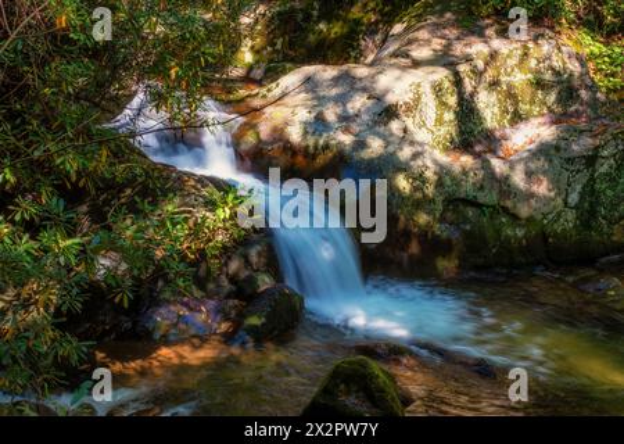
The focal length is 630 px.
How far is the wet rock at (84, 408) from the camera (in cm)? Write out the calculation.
Endpoints: (69, 411), (97, 411)
Actual size ≈ 21.4 cm
Apparent size = 97 − 69 = 28 px
Distance = focal length × actual size ÷ apparent size = 630 × 21.4 ÷ 28 = 481.5 cm
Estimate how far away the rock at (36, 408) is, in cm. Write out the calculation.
Endpoints: (10, 411), (57, 413)
Actual size ≈ 30.7 cm
Apparent size = √((57 − 10)² + (413 − 411)²) = 47 px
Distance = focal length × actual size ÷ apparent size = 630 × 30.7 ÷ 47 = 411.5 cm
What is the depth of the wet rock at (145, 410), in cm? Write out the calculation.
Endpoints: (131, 413), (160, 413)
Actual size ≈ 22.3 cm
Apparent size = 160 − 131 = 29 px
Distance = focal length × actual size ÷ apparent size = 630 × 22.3 ÷ 29 = 484.4 cm
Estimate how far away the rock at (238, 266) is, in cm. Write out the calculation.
Endpoints: (236, 254), (236, 278)
Actual size ≈ 28.9 cm
Apparent size = 278 − 254 = 24 px
Distance = focal length × actual size ÷ apparent size = 630 × 28.9 ÷ 24 = 758.6 cm
